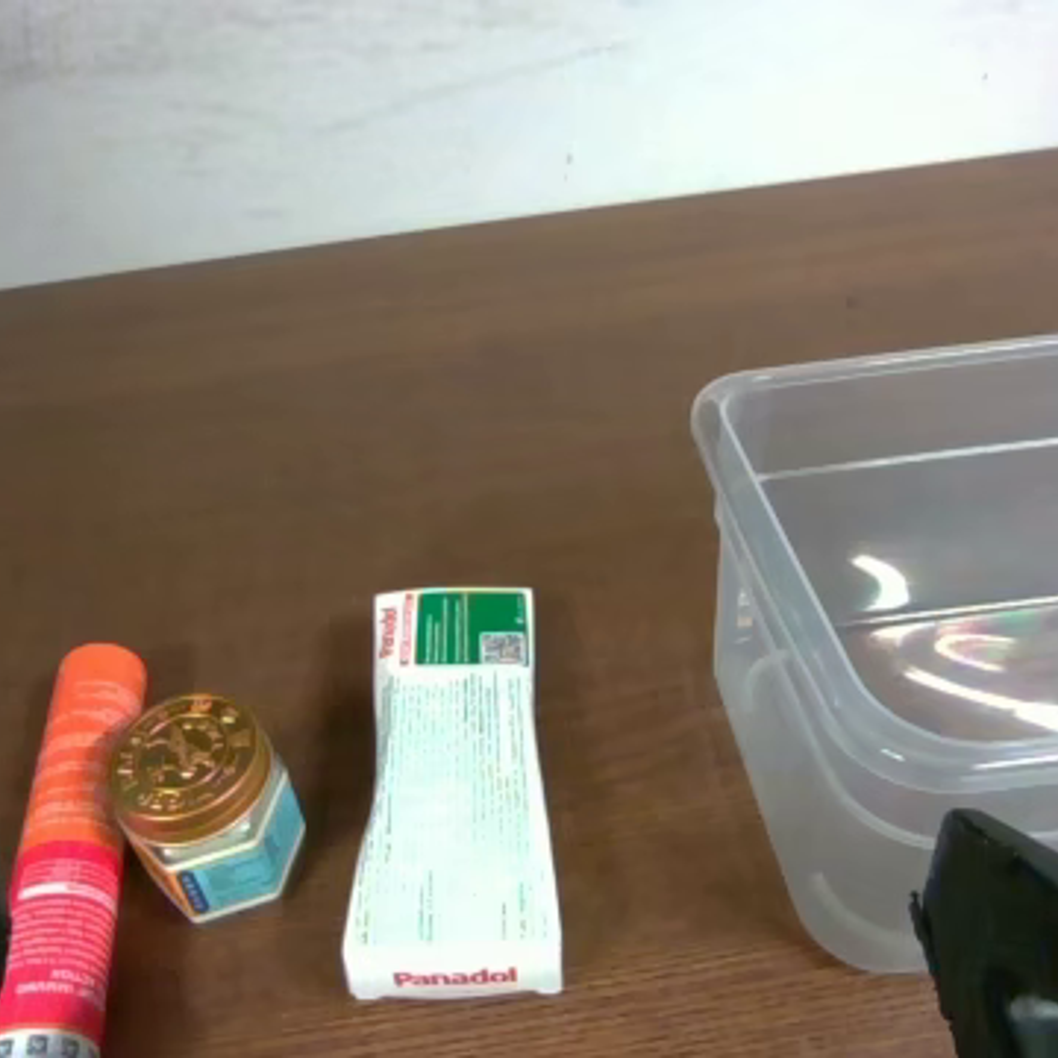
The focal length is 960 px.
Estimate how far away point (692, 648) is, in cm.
31.6
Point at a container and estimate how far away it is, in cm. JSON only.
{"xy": [207, 806], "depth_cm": 23.2}
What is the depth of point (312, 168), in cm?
56.7
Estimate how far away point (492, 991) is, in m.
0.226
